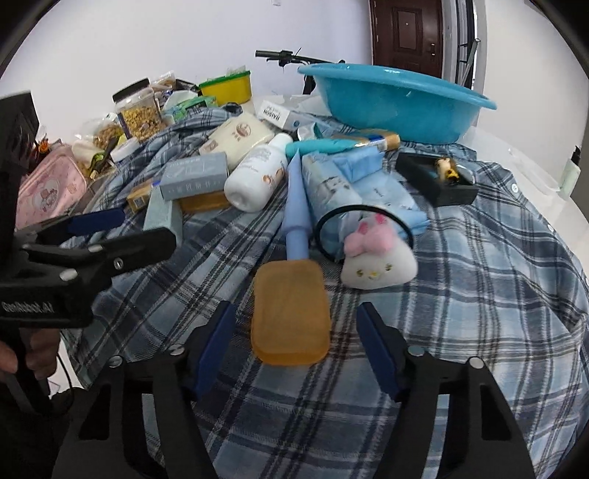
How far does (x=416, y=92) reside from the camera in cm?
17.9

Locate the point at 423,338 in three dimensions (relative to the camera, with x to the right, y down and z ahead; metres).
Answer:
(0.072, 0.050, 0.102)

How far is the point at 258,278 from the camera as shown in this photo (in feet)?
0.41

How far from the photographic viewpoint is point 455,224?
0.15 meters

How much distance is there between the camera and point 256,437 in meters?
0.08

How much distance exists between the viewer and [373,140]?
0.21 m

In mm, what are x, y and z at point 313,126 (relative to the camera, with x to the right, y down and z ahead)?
(21, -125, 211)

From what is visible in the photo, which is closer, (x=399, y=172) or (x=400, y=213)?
(x=400, y=213)

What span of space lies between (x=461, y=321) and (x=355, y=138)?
7.85 inches

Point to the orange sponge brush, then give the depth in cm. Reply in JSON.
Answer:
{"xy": [291, 313], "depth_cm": 11.1}

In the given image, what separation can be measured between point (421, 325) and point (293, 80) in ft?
5.30

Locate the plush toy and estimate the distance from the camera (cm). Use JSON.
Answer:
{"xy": [376, 258], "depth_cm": 11.4}

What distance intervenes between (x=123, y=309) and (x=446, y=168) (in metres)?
0.30

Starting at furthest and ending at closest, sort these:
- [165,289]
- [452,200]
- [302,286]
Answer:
[452,200] → [165,289] → [302,286]

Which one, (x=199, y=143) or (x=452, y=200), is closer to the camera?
(x=452, y=200)

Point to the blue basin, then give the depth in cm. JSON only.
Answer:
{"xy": [398, 100], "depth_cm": 19.8}

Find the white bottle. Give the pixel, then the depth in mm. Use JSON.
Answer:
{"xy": [258, 173], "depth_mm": 166}

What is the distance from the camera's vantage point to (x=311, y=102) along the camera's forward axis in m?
0.43

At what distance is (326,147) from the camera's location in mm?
176

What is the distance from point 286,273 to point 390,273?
0.06 metres

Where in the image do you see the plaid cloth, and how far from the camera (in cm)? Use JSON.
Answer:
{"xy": [479, 295], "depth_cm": 10.9}

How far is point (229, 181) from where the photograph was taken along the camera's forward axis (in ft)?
0.55
